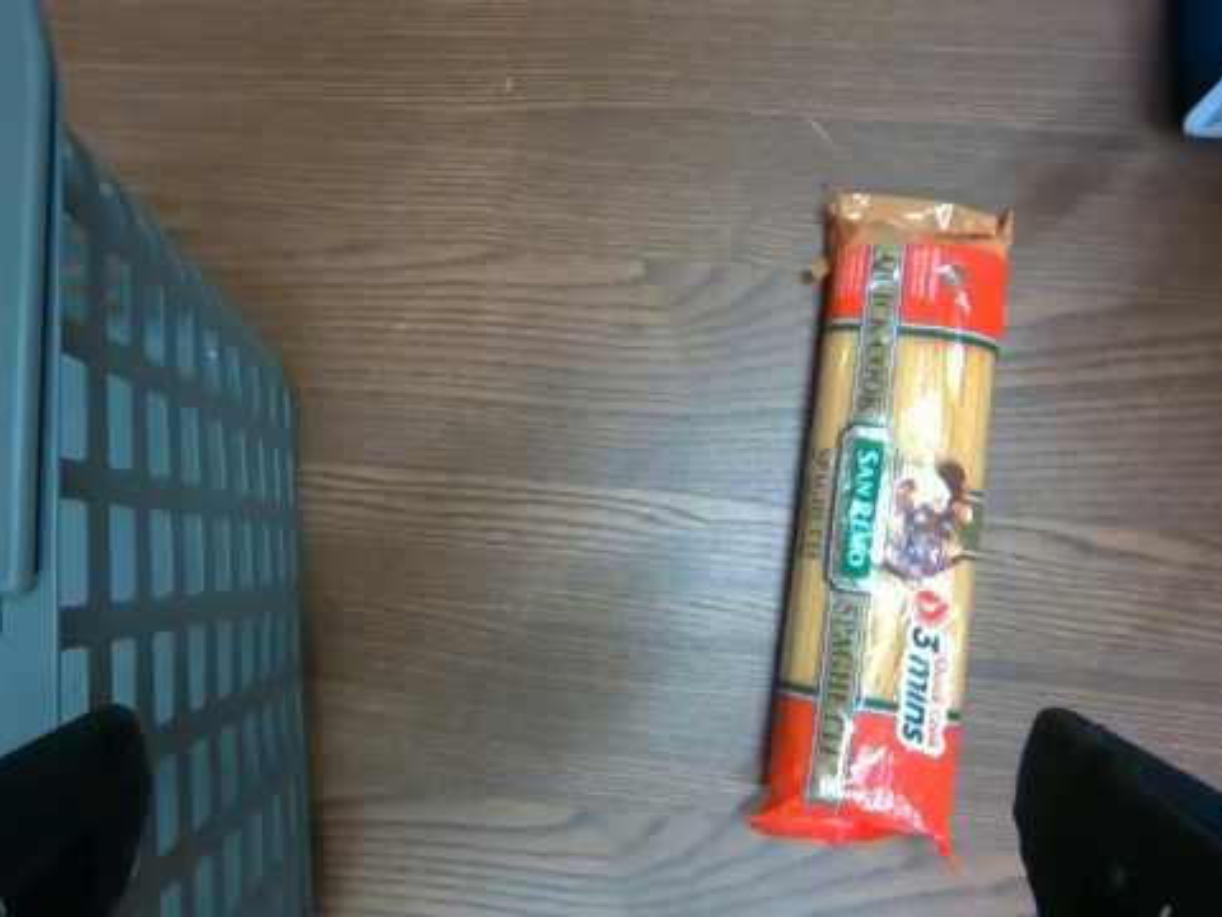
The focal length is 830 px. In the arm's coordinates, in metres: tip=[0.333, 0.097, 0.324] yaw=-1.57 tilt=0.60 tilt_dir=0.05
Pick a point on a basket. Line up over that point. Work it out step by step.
Basket: at (26, 424)
Spot straight below the gripper: (591, 618)
Error right in the image ≈ -0.111 m
Error up in the image ≈ 0.050 m
Image right, in the arm's axes = (cos(yaw), sin(yaw)) = (cos(-1.57), sin(-1.57)) = (0.001, -1.000)
Image up, in the arm's axes = (-sin(yaw), cos(yaw)) = (1.000, 0.001)
Move = error right × image right + error up × image up = -0.111 × (0.001, -1.000) + 0.050 × (1.000, 0.001) = (0.050, 0.111) m
New position = tip + move = (0.333, 0.097) + (0.050, 0.111) = (0.383, 0.208) m
Length of the move = √(0.050² + 0.111²) = 0.122 m
Lined up to begin with (within 0.02 m)? 0.122 ≥ 0.02, so no
